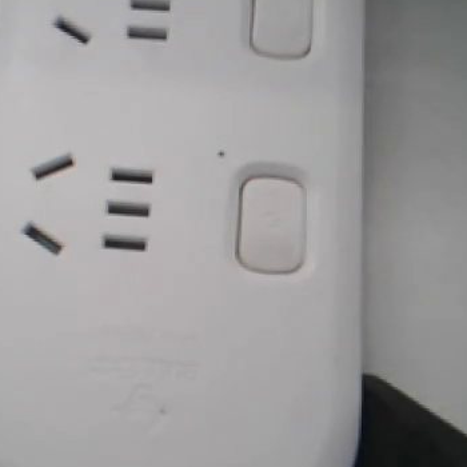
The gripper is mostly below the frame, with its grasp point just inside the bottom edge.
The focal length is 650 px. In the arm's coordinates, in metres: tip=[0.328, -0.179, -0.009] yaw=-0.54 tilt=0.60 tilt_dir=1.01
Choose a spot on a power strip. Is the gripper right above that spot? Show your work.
Power strip: at (155, 319)
Going straight down, the gripper lands at: (148, 451)
Offset right in the image ≈ 0.001 m
Offset up in the image ≈ 0.022 m
Image right, in the arm's axes = (cos(yaw), sin(yaw)) = (cos(-0.54), sin(-0.54)) = (0.858, -0.514)
Image up, in the arm's axes = (-sin(yaw), cos(yaw)) = (0.514, 0.858)
Move = offset right × image right + offset up × image up = 0.001 × (0.858, -0.514) + 0.022 × (0.514, 0.858) = (0.012, 0.018) m
Target = tip + move = (0.328, -0.179) + (0.012, 0.018) = (0.340, -0.161) m
Length of the move = √(0.012² + 0.018²) = 0.022 m
Lined up (within 0.02 m)? 0.022 ≥ 0.02, so no
